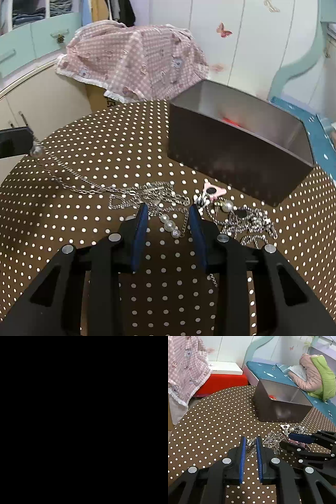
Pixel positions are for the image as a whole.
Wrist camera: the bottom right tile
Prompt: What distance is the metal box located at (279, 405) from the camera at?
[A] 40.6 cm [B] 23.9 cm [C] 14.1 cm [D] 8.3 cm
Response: B

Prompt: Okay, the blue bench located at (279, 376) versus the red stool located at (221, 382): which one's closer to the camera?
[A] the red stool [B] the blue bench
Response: A

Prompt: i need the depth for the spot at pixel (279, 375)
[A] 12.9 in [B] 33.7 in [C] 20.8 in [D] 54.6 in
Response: D

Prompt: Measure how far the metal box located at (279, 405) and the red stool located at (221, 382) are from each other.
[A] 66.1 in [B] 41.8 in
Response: B

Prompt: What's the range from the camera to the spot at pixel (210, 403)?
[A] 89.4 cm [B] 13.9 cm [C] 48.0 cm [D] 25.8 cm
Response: D

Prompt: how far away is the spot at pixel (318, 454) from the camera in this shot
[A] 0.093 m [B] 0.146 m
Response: B

